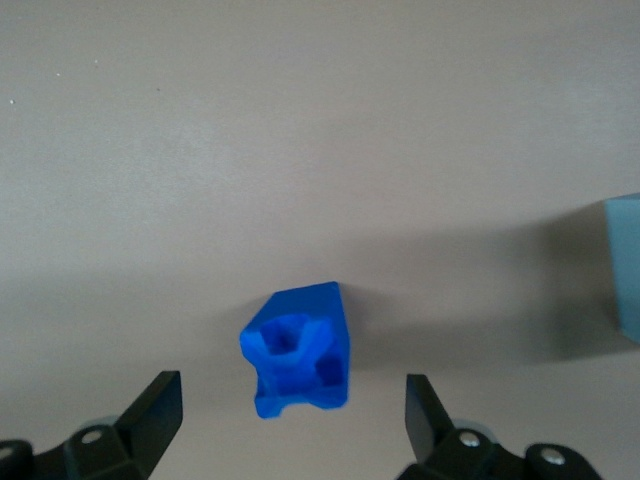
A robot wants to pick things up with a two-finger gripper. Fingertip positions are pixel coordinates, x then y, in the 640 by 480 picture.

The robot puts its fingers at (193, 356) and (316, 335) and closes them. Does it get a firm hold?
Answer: No

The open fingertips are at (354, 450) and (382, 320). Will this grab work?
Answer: No

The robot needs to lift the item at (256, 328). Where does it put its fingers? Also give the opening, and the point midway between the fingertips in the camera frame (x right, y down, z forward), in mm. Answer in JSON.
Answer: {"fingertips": [[239, 361], [363, 338]], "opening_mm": 68, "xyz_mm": [-13, 58, 205]}

